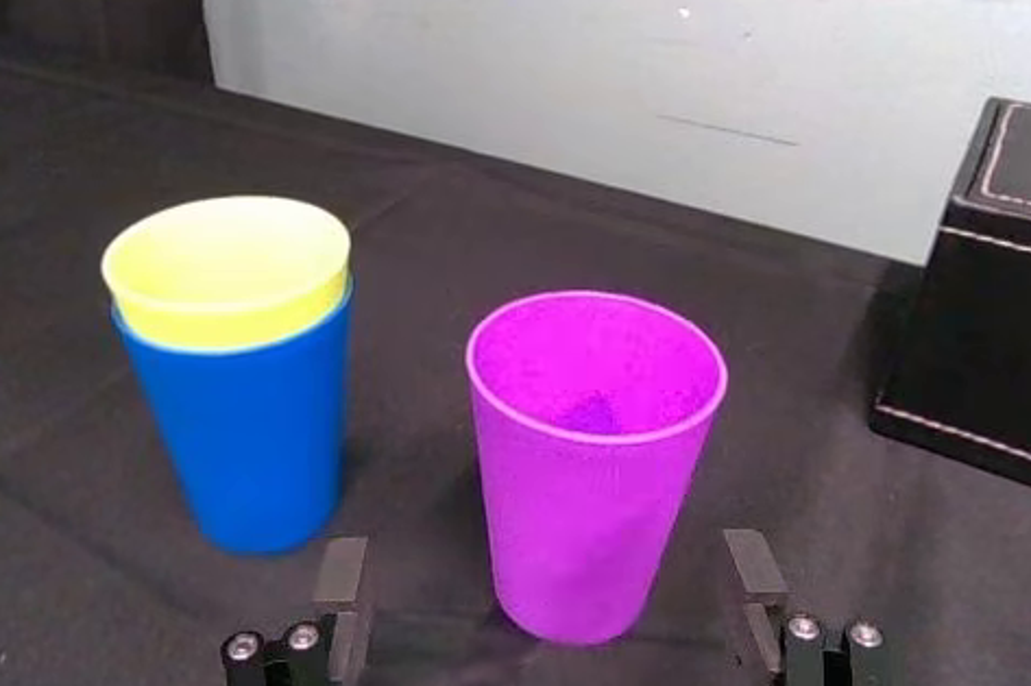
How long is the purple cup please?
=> 9.2 centimeters
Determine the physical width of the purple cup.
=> 5.3 centimeters
